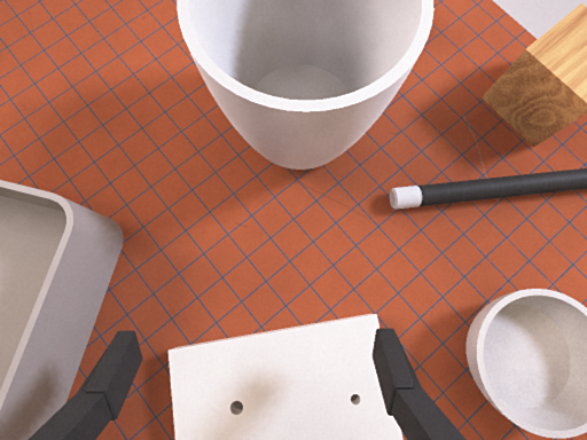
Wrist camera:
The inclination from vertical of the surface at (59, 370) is 0°.
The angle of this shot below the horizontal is 77°.
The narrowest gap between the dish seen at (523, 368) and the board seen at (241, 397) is 3 cm.
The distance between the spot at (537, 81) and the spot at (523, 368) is 13 cm.
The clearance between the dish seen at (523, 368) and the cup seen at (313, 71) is 9 cm.
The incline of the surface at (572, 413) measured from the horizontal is 79°.
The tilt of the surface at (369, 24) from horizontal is 82°.
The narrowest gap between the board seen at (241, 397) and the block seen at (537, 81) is 13 cm.
